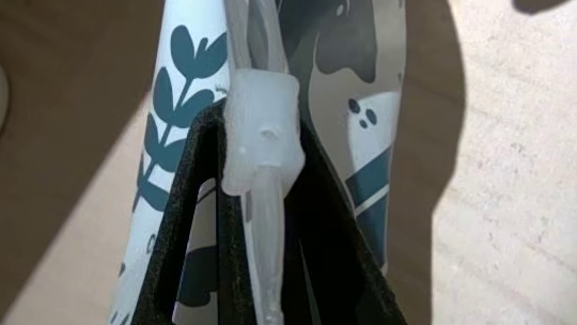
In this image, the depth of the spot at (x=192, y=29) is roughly 13.3 centimetres.
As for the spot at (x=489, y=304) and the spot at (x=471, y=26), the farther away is the spot at (x=471, y=26).
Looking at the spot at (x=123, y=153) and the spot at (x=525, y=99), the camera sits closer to the spot at (x=525, y=99).
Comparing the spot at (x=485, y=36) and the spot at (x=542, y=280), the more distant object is the spot at (x=485, y=36).
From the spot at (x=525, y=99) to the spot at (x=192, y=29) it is 16.3 centimetres.
